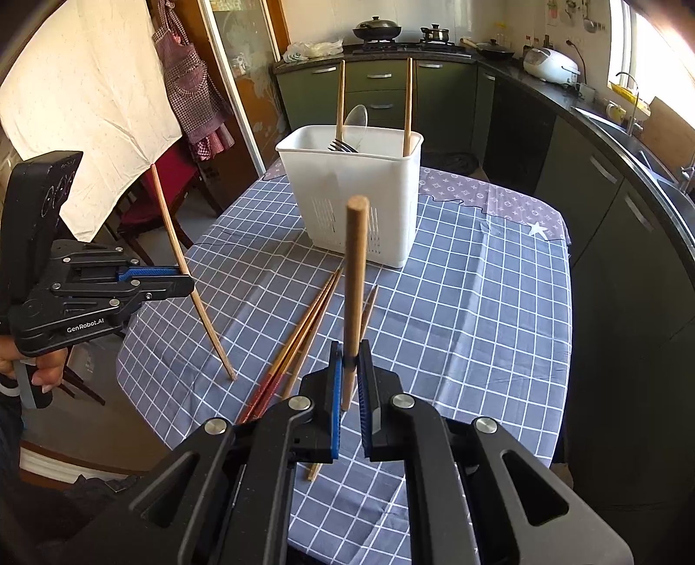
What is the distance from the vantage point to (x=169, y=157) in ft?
3.410

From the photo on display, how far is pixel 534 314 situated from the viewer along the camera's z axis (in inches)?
10.45

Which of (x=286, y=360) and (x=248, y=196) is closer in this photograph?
(x=286, y=360)

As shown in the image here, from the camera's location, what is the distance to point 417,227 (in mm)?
368

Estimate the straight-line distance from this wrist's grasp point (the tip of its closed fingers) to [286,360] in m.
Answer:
0.168

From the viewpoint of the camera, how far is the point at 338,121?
0.247 metres

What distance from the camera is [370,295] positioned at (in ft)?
1.032

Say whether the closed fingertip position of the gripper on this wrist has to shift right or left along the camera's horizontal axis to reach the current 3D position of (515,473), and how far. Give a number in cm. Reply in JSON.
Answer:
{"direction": "right", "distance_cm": 4.6}

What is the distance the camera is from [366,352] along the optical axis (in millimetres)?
110

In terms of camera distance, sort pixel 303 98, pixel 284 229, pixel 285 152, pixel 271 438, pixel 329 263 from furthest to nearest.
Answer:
1. pixel 303 98
2. pixel 284 229
3. pixel 329 263
4. pixel 285 152
5. pixel 271 438

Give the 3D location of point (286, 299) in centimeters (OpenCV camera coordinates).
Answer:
(-7.4, 1.5, 33.1)

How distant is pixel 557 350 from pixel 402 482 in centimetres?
22.5

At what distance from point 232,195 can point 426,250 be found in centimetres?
151.7

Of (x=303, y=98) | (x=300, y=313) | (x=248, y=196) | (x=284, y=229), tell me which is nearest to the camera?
(x=300, y=313)

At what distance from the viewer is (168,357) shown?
30.1 cm

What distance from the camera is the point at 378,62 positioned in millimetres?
1176

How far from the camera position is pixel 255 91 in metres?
1.132

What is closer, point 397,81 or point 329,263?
point 329,263

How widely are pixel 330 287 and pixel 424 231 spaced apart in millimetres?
156

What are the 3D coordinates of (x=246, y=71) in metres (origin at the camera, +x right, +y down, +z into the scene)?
(-0.520, -1.129, 0.991)

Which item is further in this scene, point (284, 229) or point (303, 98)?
point (303, 98)

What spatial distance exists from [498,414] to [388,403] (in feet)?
0.702

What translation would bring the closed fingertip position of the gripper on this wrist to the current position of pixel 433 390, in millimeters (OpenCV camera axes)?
(87, 66, 112)

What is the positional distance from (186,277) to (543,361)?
0.358m

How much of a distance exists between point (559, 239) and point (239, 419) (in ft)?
1.669

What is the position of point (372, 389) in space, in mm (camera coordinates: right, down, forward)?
(9, 35, 87)

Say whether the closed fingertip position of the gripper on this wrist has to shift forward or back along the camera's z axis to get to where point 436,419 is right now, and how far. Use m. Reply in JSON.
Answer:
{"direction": "back", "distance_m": 0.059}
